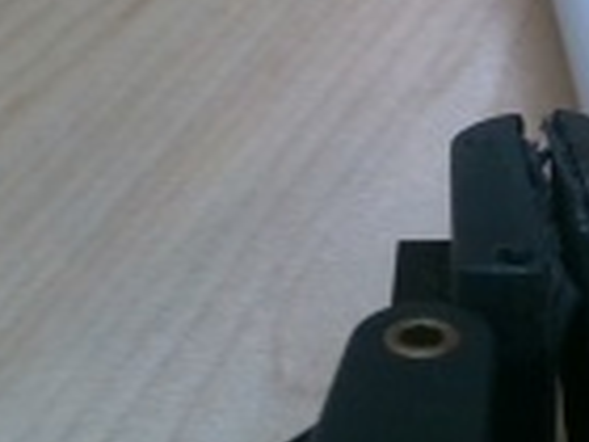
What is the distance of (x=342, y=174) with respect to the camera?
0.433ft

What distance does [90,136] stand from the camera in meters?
0.137

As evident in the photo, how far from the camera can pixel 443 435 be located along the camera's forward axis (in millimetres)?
62

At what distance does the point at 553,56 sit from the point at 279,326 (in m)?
0.057

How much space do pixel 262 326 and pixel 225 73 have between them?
38 mm

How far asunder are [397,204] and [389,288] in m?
0.012

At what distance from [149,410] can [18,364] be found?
0.74 inches

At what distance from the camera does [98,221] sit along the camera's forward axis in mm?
134

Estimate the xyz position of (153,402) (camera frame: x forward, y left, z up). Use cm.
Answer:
(12.7, 1.8, -2.3)

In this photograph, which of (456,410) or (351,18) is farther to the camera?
(351,18)

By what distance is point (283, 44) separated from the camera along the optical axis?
13.8 cm

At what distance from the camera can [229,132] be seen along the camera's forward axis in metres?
0.135

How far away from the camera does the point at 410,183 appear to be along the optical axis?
13.1 centimetres

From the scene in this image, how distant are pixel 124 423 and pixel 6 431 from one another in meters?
0.015

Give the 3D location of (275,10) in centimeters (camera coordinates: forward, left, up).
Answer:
(14.0, 0.3, 3.2)

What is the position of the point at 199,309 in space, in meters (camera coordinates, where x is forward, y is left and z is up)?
(0.129, 0.012, -0.012)

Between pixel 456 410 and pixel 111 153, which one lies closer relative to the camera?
pixel 456 410

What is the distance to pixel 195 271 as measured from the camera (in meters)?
0.131

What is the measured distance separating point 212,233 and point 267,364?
20mm

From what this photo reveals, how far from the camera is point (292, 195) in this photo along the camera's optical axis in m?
0.132

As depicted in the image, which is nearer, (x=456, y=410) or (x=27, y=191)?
(x=456, y=410)
